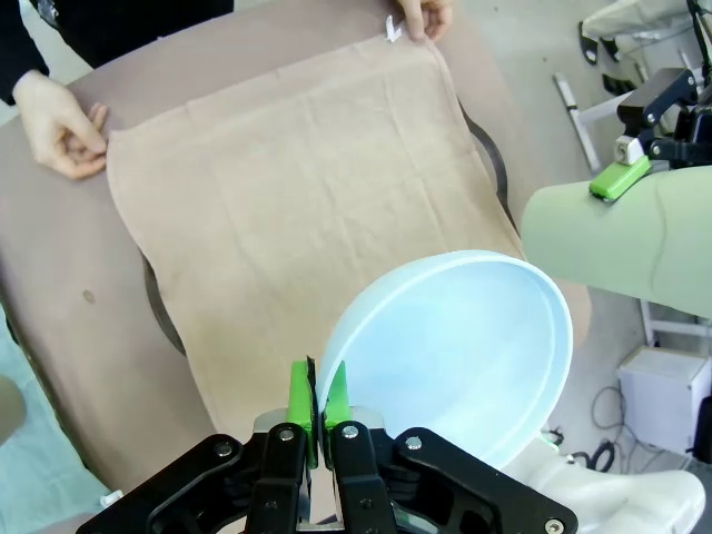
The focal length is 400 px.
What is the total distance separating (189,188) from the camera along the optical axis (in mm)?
387

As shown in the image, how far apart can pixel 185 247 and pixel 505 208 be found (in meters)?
0.377

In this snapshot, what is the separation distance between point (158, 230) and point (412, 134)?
0.303m

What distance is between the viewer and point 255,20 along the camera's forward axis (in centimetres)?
40.9

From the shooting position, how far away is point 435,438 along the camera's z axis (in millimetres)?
104

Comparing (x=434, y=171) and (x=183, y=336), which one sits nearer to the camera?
(x=183, y=336)

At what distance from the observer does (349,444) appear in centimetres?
10.3

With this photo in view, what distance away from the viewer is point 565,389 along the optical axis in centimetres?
165.1

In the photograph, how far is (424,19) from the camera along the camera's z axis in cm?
45.4

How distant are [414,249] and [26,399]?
1.585 ft

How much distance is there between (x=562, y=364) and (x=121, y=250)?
1.309 feet

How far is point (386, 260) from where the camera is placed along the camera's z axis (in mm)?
443

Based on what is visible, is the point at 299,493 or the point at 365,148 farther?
the point at 365,148

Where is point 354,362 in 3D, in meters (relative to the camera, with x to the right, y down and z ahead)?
(0.003, 0.035, 0.160)

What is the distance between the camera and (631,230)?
173mm

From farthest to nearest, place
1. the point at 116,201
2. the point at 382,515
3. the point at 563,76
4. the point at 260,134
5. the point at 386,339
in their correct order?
the point at 563,76 → the point at 260,134 → the point at 116,201 → the point at 386,339 → the point at 382,515

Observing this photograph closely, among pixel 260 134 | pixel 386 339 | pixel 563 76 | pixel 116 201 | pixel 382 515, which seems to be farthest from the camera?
pixel 563 76

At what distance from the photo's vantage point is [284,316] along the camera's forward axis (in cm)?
41.6

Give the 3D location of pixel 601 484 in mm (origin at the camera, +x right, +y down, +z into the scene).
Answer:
(351, 289, 427)

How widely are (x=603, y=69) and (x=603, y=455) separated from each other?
2152 mm

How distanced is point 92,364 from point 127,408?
0.199 feet

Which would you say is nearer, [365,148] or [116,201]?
[116,201]

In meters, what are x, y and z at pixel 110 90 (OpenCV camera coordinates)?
(-0.266, -0.208, 0.366)
